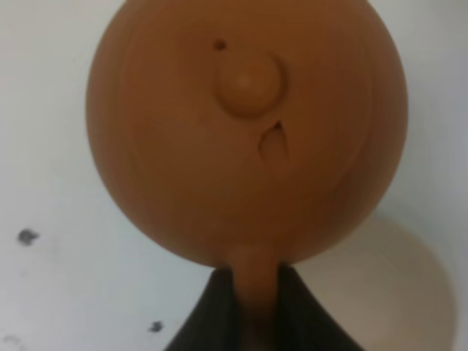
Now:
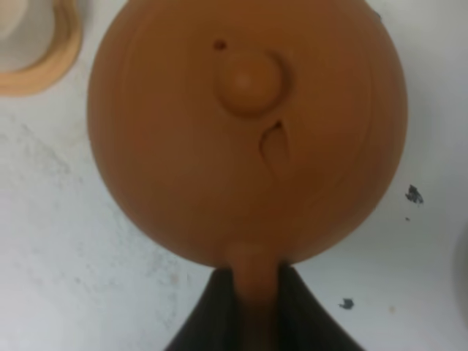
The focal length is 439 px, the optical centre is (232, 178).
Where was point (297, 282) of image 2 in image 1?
on the gripper
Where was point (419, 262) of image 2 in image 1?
hidden
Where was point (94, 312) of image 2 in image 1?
out of view
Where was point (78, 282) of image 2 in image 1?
out of view
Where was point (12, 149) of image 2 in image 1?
out of view
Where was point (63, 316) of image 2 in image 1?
out of view
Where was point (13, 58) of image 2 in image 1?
out of view
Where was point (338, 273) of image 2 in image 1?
[150, 292]
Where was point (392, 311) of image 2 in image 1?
hidden
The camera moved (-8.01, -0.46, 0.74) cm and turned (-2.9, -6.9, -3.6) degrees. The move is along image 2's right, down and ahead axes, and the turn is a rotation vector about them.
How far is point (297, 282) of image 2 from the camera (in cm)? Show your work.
Same point in image 1: it moves with the camera, so can't triangulate
Depth ≈ 10.5 cm
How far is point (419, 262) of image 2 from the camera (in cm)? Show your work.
Same point in image 1: hidden, so can't triangulate
Depth ≈ 25.6 cm
